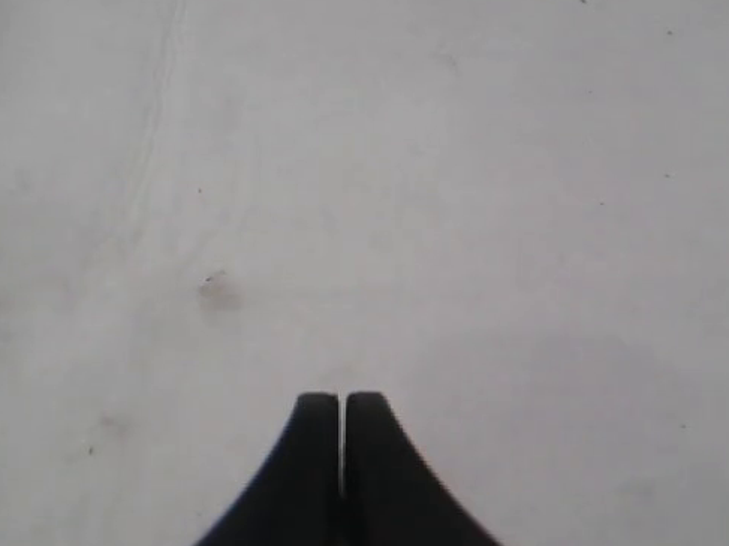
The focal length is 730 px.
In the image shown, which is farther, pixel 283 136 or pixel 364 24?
pixel 364 24

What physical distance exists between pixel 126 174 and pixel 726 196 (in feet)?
0.873

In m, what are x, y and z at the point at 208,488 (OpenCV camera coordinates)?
(-0.047, 0.065, 0.223)

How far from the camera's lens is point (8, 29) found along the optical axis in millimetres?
384

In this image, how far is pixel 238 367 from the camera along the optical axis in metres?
0.253

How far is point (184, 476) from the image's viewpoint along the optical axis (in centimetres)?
22.5

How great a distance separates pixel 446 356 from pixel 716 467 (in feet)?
0.300

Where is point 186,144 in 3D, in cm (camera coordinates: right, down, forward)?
(-8.1, -5.9, 33.1)

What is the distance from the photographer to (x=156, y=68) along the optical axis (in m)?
0.370

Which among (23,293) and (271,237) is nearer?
(23,293)

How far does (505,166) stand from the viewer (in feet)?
1.103

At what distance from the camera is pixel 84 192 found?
305 mm

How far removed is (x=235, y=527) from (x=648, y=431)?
203mm

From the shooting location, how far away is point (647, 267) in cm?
30.0

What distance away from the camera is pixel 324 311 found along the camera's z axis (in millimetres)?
272

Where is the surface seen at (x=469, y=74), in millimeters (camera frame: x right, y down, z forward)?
(55, -106, 386)

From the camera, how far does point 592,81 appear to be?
0.389 metres

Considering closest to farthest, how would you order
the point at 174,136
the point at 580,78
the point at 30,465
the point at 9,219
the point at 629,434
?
the point at 30,465 < the point at 629,434 < the point at 9,219 < the point at 174,136 < the point at 580,78

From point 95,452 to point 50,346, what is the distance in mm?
46

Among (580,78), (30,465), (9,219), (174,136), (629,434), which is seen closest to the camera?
(30,465)

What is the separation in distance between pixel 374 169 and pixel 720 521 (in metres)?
0.187

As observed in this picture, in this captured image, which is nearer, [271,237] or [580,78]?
[271,237]

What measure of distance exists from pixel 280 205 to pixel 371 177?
0.045 metres
